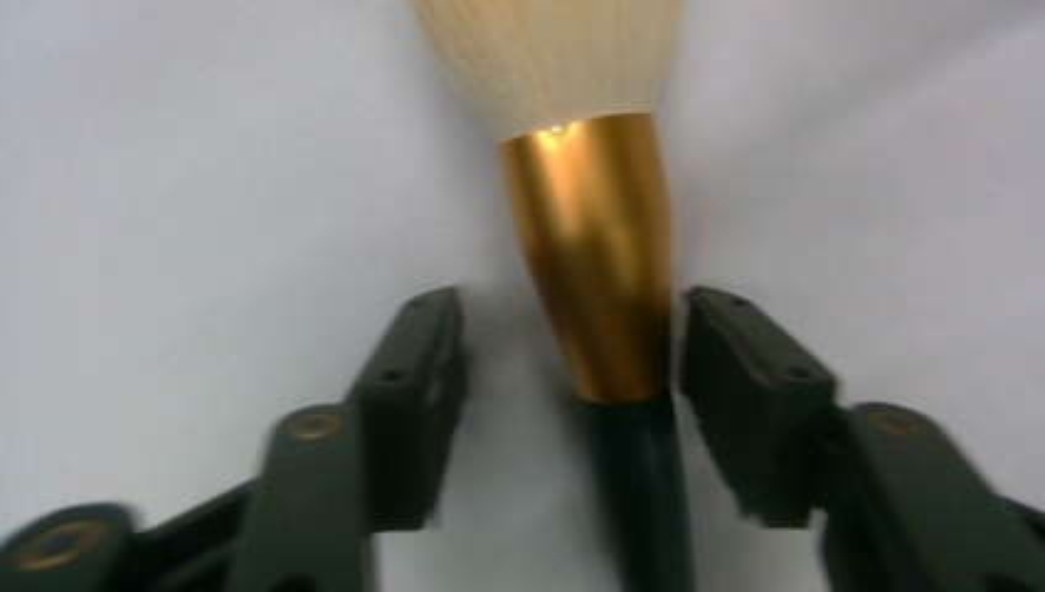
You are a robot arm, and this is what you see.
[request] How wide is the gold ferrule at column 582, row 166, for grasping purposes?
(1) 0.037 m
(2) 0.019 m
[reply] 2
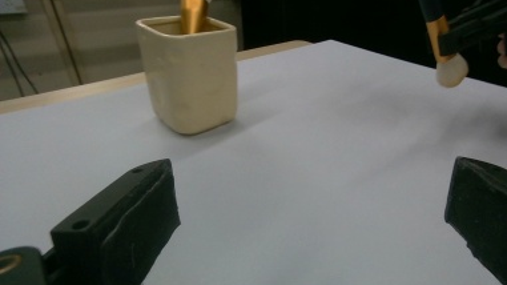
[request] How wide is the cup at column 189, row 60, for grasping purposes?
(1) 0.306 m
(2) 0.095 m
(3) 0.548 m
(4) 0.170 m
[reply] 2
